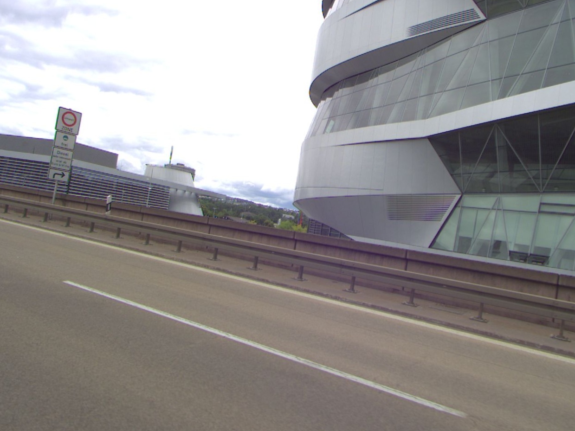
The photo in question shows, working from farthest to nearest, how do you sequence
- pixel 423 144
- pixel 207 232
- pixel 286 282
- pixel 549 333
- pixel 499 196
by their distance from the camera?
pixel 423 144, pixel 499 196, pixel 207 232, pixel 286 282, pixel 549 333

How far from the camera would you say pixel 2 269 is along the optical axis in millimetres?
7709

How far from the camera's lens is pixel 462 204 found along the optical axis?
3664 cm

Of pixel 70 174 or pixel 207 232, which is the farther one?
pixel 70 174

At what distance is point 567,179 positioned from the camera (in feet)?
100

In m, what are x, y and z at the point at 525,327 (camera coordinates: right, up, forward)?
(4.40, -1.99, 8.31)

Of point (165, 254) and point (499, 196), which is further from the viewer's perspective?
point (499, 196)

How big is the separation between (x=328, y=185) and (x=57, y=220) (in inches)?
1333

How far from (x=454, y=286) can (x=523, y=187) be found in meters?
28.6

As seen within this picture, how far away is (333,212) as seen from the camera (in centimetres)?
4872

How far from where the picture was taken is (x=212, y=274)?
33.5 feet

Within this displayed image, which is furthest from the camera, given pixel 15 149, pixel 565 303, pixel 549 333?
pixel 15 149

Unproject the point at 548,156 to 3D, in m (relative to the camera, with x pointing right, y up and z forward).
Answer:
(18.20, 3.95, 31.18)

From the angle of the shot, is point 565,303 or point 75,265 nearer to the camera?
point 565,303

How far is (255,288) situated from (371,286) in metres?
3.01

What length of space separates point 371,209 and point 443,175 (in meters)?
8.28

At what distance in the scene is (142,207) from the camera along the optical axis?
15185 millimetres

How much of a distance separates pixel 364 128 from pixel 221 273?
3646 cm

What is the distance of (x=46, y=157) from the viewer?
16.9 metres

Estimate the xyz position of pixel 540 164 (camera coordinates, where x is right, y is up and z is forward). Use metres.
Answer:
(17.89, 3.49, 31.63)

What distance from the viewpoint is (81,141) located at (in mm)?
17568

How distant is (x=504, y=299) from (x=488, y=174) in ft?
97.0

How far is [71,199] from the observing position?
675 inches
